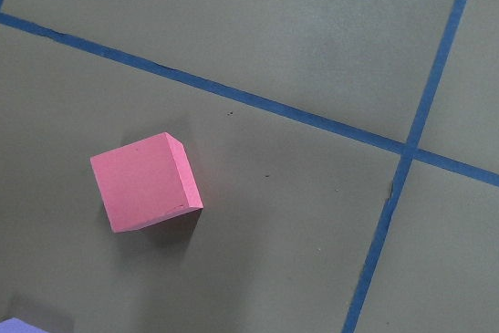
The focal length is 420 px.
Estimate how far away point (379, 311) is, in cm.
36.2
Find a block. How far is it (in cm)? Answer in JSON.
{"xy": [146, 182], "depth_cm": 31.7}
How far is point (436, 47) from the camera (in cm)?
36.8
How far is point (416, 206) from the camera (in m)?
0.363
